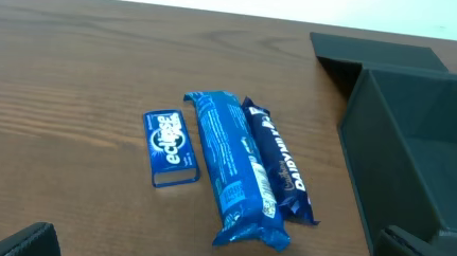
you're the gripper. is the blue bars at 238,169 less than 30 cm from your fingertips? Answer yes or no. yes
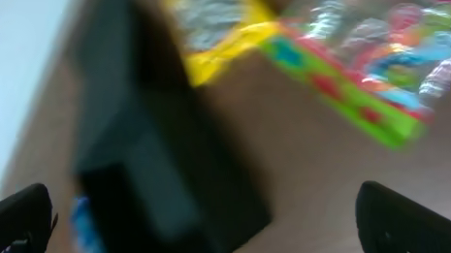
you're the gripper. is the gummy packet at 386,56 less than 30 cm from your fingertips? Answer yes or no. yes
